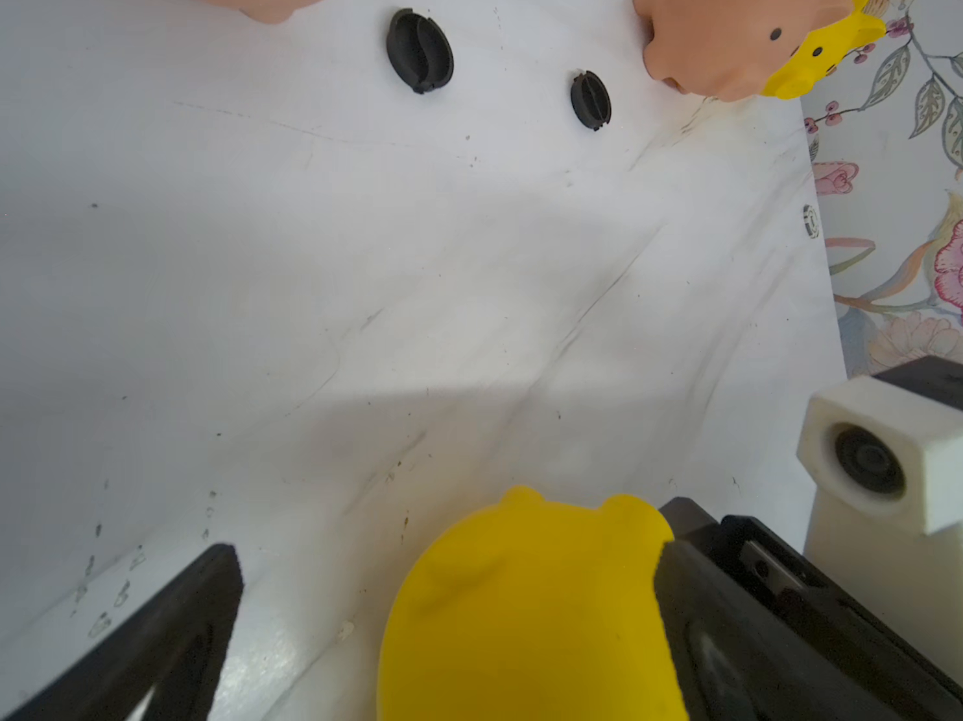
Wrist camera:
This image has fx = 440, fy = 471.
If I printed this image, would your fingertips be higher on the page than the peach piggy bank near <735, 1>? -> no
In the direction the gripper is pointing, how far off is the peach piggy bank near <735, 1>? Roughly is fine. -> approx. 27 centimetres
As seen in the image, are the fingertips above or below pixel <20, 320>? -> below
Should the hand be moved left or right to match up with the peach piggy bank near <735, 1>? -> right
